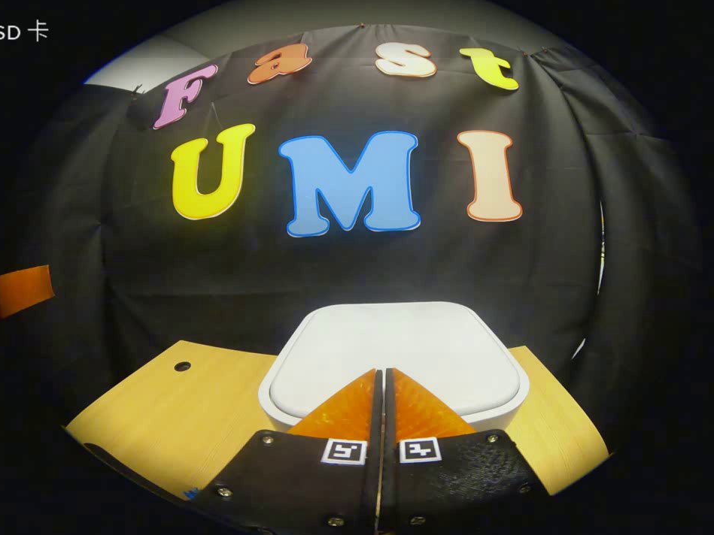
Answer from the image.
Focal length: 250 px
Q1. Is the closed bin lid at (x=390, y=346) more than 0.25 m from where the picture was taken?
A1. no

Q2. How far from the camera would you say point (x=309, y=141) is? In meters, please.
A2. That's 0.500 m.

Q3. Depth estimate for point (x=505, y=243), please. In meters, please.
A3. The camera is 0.528 m from point (x=505, y=243).

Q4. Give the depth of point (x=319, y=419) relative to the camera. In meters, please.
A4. Roughly 0.086 m from the viewpoint.

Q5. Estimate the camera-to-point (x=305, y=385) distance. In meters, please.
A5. The depth is 0.141 m.

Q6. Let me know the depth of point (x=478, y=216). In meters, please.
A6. I'd estimate 0.521 m.

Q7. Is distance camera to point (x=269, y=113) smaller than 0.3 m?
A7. no

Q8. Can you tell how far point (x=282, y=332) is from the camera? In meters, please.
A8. I'd estimate 0.621 m.

